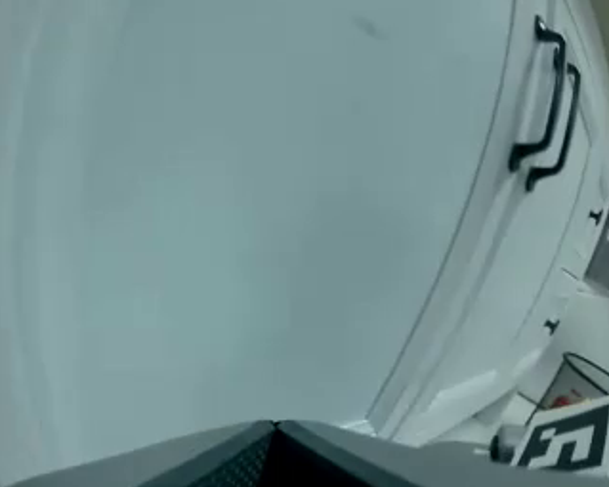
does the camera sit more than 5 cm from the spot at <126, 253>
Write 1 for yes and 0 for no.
1
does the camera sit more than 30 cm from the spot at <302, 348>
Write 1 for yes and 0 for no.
0
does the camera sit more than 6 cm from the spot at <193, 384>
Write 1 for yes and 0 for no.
1
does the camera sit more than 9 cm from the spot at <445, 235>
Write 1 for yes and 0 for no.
1
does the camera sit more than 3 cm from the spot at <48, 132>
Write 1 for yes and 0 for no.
1
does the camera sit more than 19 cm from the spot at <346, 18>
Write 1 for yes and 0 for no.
0
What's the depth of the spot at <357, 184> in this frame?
12.2 cm
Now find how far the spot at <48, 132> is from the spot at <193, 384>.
10.9 cm
